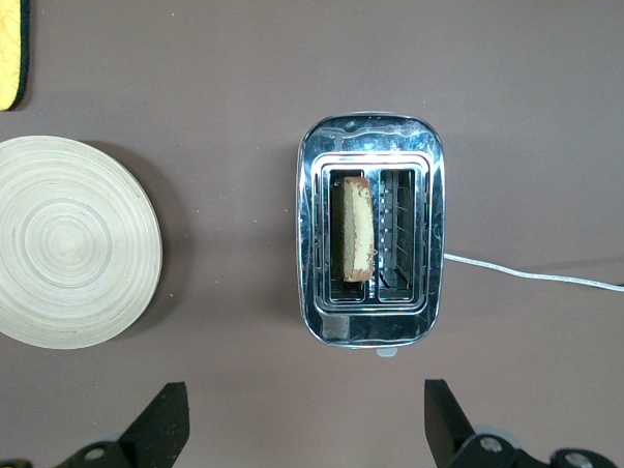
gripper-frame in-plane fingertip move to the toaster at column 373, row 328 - right: 5.5 centimetres, down: 6.3 centimetres
